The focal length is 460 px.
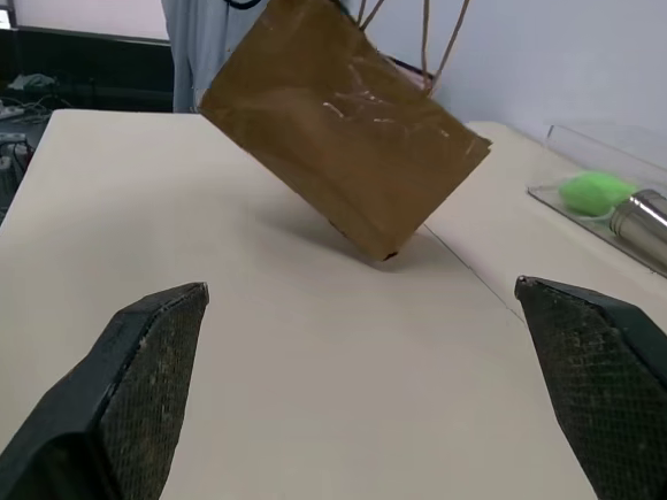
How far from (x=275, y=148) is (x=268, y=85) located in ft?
0.154

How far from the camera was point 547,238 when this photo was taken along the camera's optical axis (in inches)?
19.56

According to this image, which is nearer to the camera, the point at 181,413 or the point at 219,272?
the point at 181,413

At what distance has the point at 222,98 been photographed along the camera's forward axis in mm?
343

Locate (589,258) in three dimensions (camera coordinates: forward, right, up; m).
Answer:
(0.474, 0.264, -0.008)

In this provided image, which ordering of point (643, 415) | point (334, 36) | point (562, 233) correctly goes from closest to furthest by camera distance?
point (643, 415)
point (334, 36)
point (562, 233)

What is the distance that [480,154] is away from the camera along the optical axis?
352mm

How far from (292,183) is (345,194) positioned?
0.044 meters

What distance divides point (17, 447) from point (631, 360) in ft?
0.277

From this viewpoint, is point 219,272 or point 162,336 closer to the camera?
point 162,336

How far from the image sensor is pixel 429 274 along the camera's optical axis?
39.7 cm

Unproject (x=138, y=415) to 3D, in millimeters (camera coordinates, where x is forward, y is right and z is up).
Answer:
(65, -29, -25)

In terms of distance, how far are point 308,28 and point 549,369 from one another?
304 millimetres

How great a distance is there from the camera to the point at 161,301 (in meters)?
0.081

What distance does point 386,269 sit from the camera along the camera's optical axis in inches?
15.35

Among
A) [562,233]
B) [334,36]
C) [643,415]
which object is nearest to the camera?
[643,415]

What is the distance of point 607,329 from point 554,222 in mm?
512

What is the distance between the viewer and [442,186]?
0.362 meters

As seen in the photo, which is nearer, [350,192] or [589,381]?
[589,381]

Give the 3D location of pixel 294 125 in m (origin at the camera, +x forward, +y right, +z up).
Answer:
(0.346, -0.030, 0.095)

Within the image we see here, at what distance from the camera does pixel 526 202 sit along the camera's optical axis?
577 mm

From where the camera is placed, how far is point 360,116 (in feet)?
1.134

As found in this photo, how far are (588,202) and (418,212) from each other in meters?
0.294
